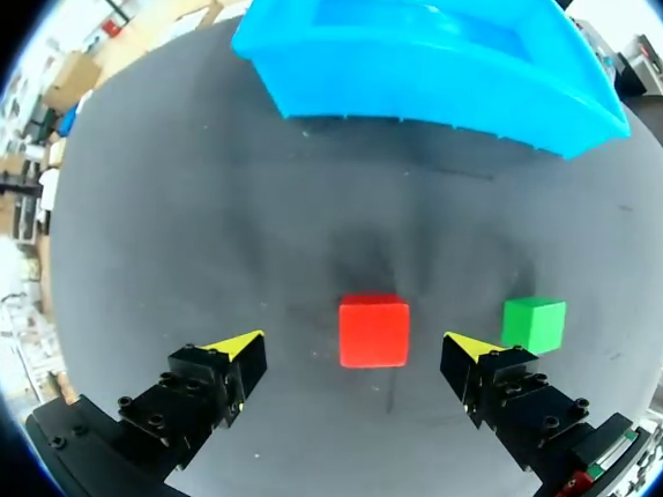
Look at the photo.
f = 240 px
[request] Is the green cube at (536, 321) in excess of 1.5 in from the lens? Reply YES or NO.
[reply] YES
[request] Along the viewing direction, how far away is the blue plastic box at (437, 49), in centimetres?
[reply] From the viewpoint of this photo, the blue plastic box at (437, 49) is 6.2 cm away.
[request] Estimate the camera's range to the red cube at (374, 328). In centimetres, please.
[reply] The range from the camera to the red cube at (374, 328) is 9.9 cm.
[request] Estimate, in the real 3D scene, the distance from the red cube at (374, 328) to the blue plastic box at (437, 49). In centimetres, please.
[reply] The 3D distance between the red cube at (374, 328) and the blue plastic box at (437, 49) comes to 11.7 cm.
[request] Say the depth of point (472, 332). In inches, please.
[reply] The distance from the camera to point (472, 332) is 4.8 in.
